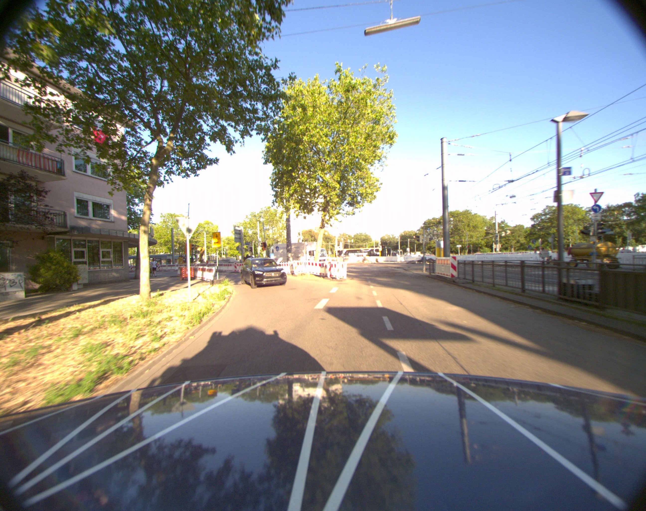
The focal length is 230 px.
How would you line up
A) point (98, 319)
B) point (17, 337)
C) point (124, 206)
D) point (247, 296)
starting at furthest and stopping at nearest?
point (124, 206) → point (247, 296) → point (98, 319) → point (17, 337)

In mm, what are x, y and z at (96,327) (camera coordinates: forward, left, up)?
(5455, 5480, -1663)

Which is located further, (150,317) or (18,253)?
(18,253)

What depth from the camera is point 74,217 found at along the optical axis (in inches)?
539

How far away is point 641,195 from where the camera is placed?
23660 mm

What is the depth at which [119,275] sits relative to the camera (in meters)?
16.2

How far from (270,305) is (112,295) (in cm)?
869

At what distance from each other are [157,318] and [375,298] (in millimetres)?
6749

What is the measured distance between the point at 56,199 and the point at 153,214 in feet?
93.4

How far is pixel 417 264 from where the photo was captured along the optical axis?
2951 centimetres

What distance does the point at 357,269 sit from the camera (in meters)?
24.7

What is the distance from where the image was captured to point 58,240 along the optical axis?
1312cm

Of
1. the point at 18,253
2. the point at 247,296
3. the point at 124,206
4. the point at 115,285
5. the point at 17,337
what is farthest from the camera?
the point at 124,206

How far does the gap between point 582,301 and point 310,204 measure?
621 inches

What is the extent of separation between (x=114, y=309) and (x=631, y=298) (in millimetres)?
12615

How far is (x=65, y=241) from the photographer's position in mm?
13402

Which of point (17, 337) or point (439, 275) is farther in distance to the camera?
point (439, 275)

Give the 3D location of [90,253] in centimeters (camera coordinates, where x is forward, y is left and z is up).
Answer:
(1465, 1507, 30)

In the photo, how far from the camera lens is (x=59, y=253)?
11.7m

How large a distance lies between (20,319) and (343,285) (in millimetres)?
11504

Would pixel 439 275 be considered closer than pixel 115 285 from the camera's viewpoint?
Yes

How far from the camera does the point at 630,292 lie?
3.96 m

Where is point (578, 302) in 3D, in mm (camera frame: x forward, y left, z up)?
(5049, -5662, -977)
